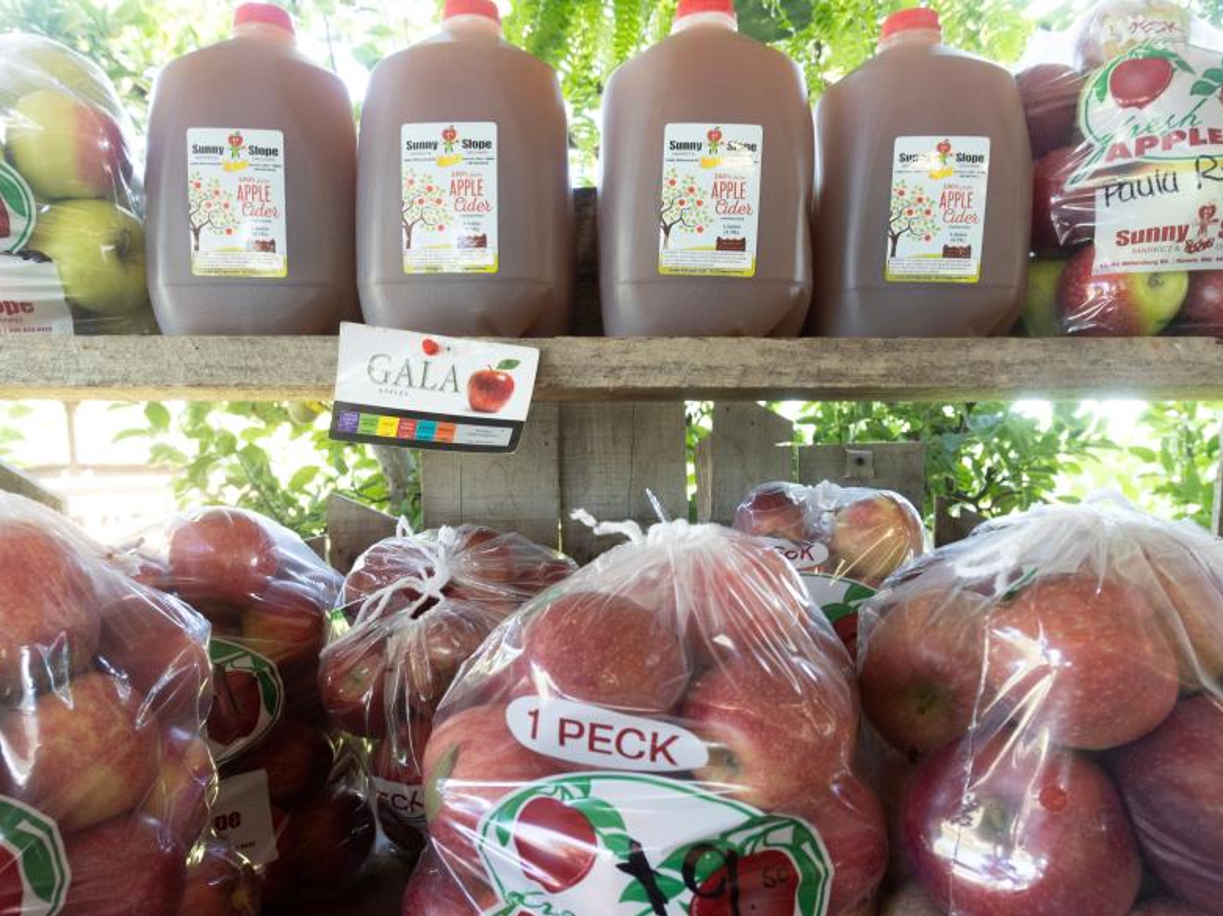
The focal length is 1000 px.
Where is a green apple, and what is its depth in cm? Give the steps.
Position in the image: (64, 146)
Edge pixels: (13, 108), (115, 182)
Apparent size = √((115 − 13)² + (182 − 108)²) = 126 px
Real size ≈ 6.5 cm
Distance from the camera = focal length × real size / apparent size = 1000 × 6.5 / 126 = 51.6 cm
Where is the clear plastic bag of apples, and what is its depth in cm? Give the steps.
Position in the image: (268, 697)
Edge pixels: (212, 506), (328, 897)
Apparent size = √((328 − 212)² + (897 − 506)²) = 408 px
Real size ≈ 27.0 cm
Distance from the camera = focal length × real size / apparent size = 1000 × 27.0 / 408 = 66.2 cm
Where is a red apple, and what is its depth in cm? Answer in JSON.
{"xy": [1214, 799], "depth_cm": 42.2}
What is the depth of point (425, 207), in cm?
51.0
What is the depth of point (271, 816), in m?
0.655
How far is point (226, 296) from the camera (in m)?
0.520
